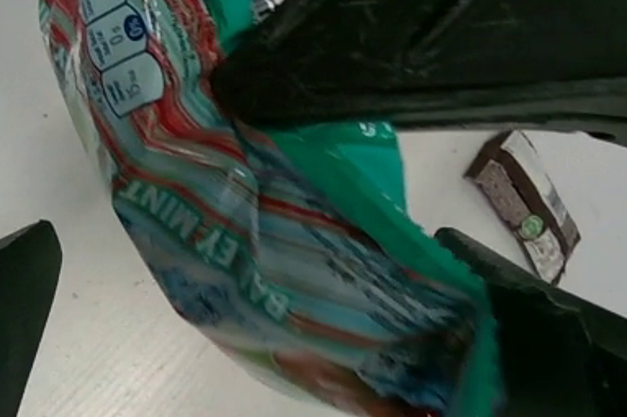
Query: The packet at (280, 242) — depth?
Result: 11.2 centimetres
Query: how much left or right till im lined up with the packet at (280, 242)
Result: Right by 0.8 centimetres
